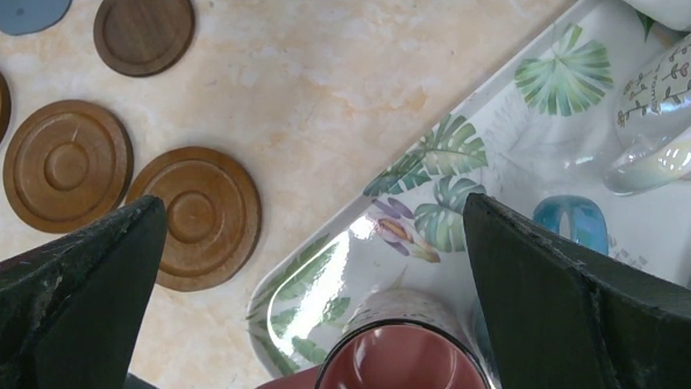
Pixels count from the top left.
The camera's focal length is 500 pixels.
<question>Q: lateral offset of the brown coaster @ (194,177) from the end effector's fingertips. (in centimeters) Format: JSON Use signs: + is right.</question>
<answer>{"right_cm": -9.8}</answer>
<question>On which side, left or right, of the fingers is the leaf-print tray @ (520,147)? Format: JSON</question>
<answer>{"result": "right"}</answer>
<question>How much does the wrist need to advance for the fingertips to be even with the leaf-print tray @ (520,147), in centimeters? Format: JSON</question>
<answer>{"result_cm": 14.7}</answer>
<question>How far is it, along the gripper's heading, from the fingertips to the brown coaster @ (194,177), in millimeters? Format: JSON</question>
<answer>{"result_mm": 146}</answer>
